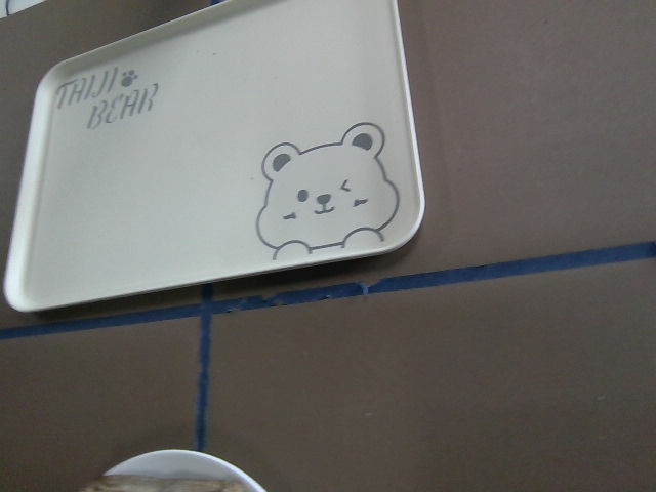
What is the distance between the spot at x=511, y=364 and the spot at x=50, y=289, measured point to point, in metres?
Just about 0.381 metres.
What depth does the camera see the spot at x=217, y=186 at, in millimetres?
Estimated at 392 millimetres.
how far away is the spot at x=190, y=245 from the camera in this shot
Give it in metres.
Looks like 0.384 metres.
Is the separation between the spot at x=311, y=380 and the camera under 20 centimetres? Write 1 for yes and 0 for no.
0
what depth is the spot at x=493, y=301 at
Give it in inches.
Somewhere near 11.8 inches.
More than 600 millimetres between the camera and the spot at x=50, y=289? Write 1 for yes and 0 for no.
0
